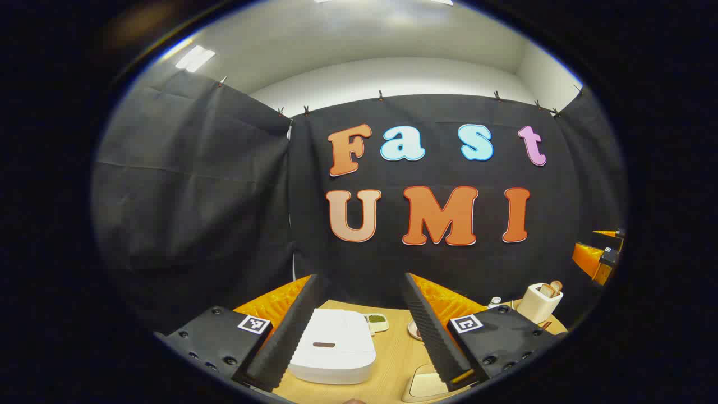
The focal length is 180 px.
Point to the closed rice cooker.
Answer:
(333, 347)

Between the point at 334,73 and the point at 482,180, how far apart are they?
5.311 feet

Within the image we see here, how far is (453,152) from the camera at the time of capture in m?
0.77

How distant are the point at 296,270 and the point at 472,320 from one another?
1233mm

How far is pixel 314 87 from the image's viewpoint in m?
1.31

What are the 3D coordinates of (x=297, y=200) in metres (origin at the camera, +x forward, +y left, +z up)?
(1.142, 0.403, 0.035)

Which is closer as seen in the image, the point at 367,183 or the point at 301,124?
the point at 367,183

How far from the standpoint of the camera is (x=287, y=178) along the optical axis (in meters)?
1.16

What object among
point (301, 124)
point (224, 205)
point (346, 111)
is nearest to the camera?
point (224, 205)

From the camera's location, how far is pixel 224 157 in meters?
0.68

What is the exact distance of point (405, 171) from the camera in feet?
2.82

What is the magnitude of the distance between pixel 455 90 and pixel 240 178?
145.6 cm

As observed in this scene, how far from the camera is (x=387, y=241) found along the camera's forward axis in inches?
33.99

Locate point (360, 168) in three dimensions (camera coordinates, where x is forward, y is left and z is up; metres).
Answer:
(0.966, -0.017, 0.225)

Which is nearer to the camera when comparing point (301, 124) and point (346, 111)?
point (346, 111)

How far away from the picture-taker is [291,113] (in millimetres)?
1297

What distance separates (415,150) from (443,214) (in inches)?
15.18

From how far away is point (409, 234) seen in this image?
32.15 inches
